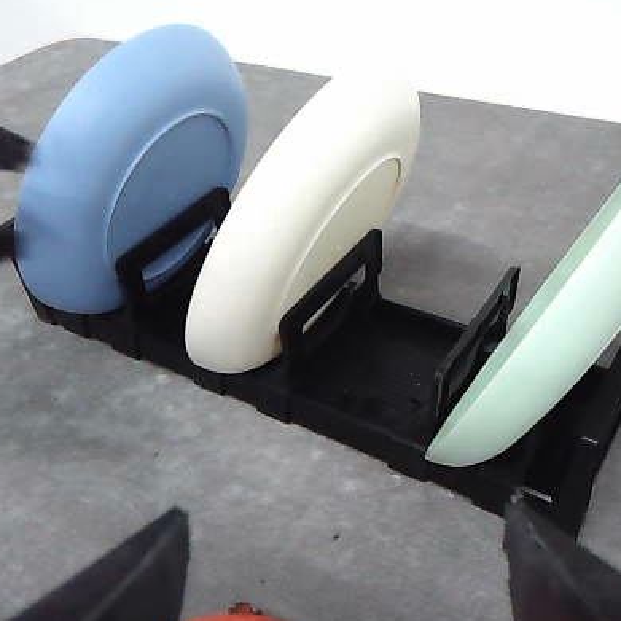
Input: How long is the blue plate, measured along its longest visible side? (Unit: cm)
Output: ~17.7 centimetres.
